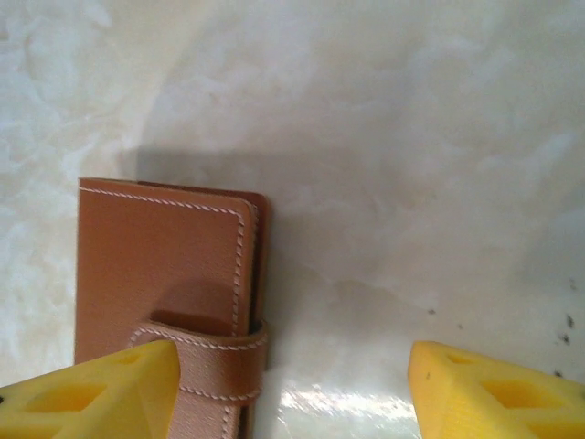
The distance from the camera to the reddish-brown card holder @ <164, 265> is 11.3 cm.
From the lens, the surface at <507, 206> is about 9.3 cm away.
The additional distance from the camera to the surface at <46, 322>, beyond the surface at <439, 213>, is 7.2 cm.
The range from the camera to the surface at <275, 78> is 11.8 cm.
